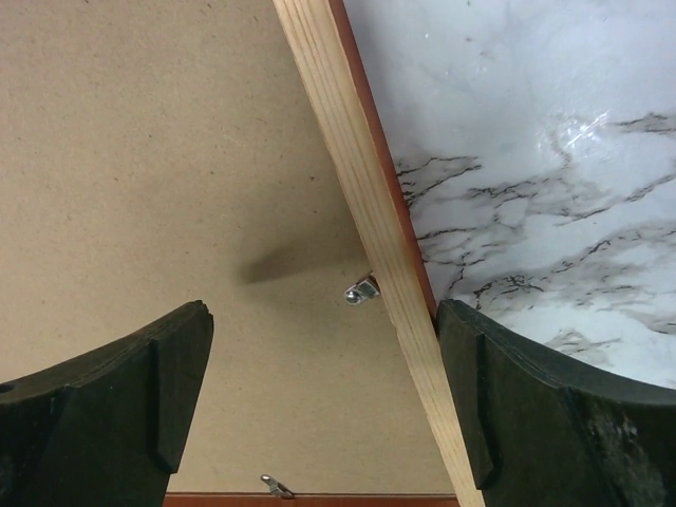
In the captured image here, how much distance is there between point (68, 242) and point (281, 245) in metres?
0.10

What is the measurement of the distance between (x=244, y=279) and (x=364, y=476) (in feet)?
0.41

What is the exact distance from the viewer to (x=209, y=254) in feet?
0.55

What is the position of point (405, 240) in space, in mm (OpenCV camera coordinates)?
(21, -5, 134)

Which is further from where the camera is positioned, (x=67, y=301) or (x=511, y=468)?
(x=67, y=301)

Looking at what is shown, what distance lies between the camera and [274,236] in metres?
0.16

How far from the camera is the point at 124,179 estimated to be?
0.525ft

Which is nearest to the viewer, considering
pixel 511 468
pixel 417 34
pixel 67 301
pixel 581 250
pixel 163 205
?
pixel 511 468

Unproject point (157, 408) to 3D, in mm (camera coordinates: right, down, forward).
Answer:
(-47, 39, 105)

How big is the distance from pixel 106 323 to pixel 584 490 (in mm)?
203

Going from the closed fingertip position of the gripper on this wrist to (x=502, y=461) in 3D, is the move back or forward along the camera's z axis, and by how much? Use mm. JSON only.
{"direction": "back", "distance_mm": 56}

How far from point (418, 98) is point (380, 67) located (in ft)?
0.05

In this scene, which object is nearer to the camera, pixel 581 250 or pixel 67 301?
pixel 581 250

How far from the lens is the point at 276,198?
0.15m

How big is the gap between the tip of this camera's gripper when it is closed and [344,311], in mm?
22

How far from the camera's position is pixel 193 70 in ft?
0.45

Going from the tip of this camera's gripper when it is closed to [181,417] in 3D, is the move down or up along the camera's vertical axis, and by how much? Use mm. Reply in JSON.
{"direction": "down", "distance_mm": 27}

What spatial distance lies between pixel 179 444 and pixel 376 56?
0.421 feet

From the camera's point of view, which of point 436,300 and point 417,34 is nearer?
point 417,34

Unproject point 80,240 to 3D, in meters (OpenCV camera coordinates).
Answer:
(-0.113, -0.007, 0.178)

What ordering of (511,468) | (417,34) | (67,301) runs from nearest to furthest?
(511,468) → (417,34) → (67,301)

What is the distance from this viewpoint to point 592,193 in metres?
0.13

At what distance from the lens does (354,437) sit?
203 millimetres

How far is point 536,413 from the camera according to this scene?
0.252 feet

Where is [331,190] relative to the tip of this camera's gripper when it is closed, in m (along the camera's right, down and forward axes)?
(0.003, -0.043, -0.003)

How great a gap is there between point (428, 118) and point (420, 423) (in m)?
0.13

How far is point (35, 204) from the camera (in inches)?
6.84
